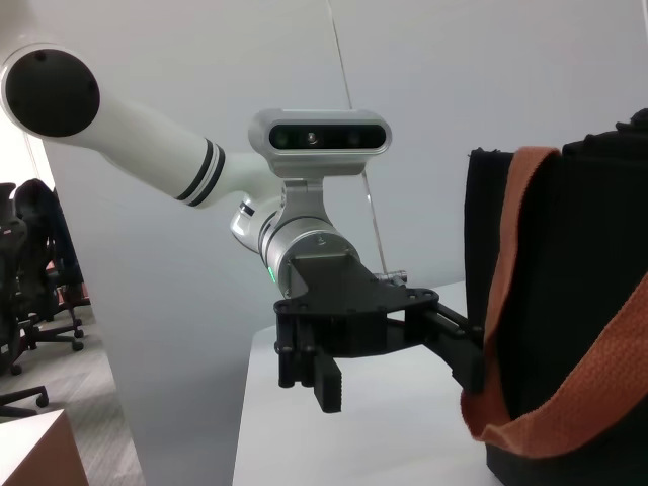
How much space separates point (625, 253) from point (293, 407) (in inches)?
15.07

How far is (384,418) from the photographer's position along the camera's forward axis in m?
0.509

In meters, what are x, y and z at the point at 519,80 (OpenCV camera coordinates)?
(0.250, -0.218, 0.819)

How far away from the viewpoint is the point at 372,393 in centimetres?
55.9

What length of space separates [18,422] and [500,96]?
1.132m

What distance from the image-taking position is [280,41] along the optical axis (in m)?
0.783

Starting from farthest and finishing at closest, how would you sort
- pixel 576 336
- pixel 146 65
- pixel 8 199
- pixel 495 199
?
pixel 8 199 → pixel 146 65 → pixel 495 199 → pixel 576 336

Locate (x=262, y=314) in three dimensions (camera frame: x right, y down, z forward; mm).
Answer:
(-94, 96, 845)

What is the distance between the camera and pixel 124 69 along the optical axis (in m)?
0.774

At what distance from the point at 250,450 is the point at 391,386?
14.0cm

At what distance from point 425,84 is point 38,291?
121.47 inches

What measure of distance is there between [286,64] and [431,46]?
0.626 ft

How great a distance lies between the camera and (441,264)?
855mm

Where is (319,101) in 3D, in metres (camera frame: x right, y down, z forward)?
(-0.015, -0.187, 0.802)

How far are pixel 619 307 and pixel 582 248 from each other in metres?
0.029

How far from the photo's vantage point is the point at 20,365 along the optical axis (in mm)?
3577

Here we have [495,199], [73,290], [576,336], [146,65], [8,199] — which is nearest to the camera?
[576,336]

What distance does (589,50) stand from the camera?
32.29 inches

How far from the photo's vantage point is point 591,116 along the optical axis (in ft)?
2.740

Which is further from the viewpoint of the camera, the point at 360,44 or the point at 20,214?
the point at 20,214

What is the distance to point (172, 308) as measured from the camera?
834mm

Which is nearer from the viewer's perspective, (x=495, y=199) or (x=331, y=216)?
(x=495, y=199)

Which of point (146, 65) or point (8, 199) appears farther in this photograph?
point (8, 199)
